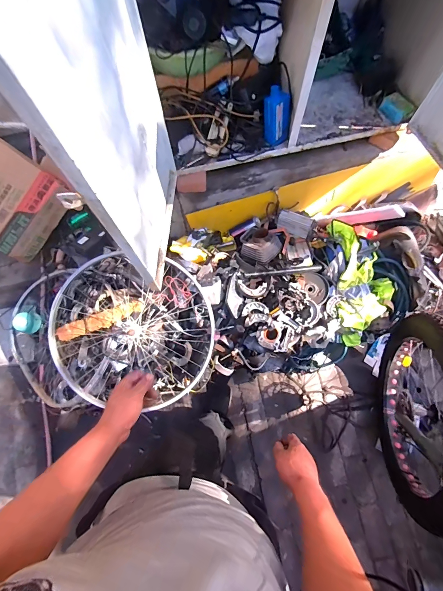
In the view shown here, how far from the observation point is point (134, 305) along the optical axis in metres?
1.156

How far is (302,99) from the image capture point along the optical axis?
93.1 centimetres

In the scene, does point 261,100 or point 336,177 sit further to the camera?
point 336,177

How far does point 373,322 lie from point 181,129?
106.8 centimetres

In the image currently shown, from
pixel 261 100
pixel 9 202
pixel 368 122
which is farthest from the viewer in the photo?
pixel 9 202

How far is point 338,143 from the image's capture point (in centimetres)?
114.5

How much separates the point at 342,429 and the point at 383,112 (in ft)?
4.698

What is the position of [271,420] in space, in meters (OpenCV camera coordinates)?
(0.252, 0.624, 1.452)

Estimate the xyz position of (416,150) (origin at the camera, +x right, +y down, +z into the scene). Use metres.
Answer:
(0.821, -0.610, 1.218)

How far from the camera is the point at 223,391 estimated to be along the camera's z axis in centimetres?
147.0

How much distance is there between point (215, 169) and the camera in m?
1.114

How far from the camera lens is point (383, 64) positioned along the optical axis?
3.909 feet

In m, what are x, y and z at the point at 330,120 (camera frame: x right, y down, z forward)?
(0.445, -0.713, 1.181)

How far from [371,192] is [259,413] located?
1224mm

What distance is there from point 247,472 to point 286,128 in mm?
1508

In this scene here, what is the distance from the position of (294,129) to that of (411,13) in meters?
0.608

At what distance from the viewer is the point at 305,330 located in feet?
3.783

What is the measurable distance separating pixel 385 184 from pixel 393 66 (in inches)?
17.80

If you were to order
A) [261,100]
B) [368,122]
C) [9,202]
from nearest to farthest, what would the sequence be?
1. [261,100]
2. [368,122]
3. [9,202]

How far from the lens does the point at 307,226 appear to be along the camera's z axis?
1252mm

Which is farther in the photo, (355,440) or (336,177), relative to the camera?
(355,440)

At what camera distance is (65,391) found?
1.279 metres
